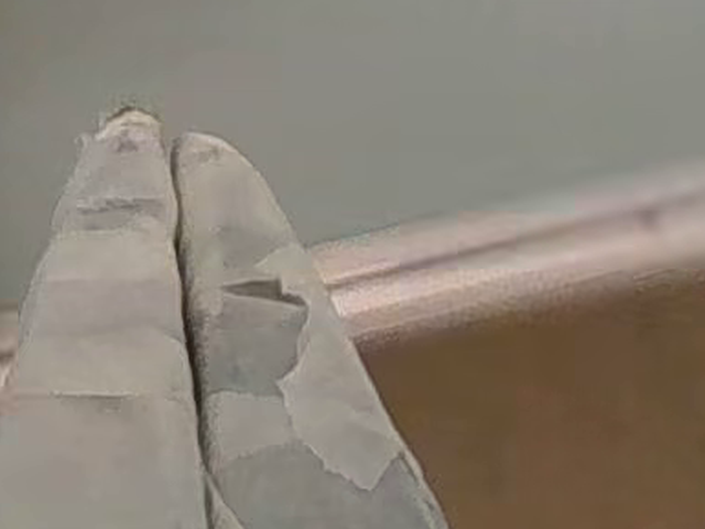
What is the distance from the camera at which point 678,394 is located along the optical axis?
94.9 cm

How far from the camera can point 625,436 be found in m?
0.926

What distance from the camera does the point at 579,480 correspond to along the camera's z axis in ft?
2.966

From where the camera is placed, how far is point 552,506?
892mm
